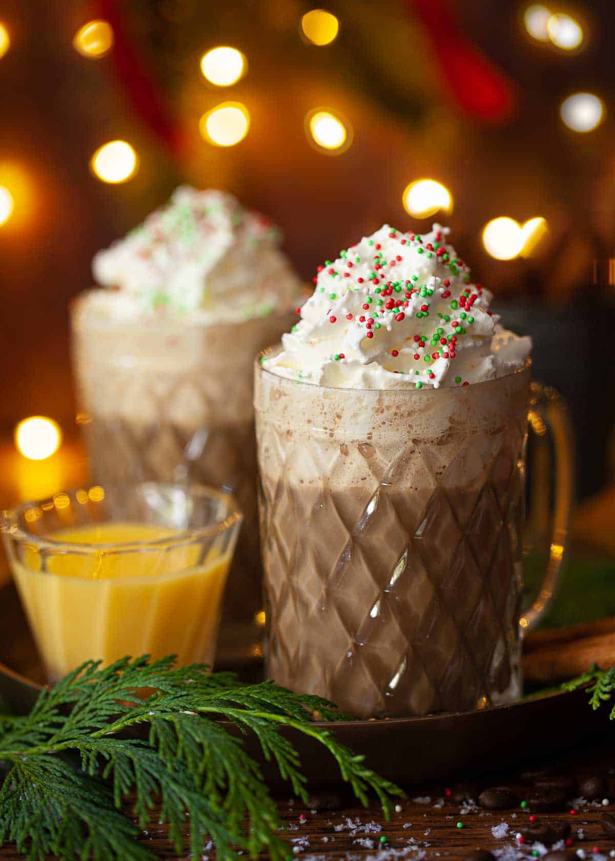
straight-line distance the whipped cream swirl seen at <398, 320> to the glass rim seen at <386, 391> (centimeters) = 2.1
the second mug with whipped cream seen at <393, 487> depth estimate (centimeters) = 41.3
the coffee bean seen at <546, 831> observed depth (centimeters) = 39.2
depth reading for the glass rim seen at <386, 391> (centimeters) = 40.6
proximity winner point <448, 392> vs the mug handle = point <448, 392>
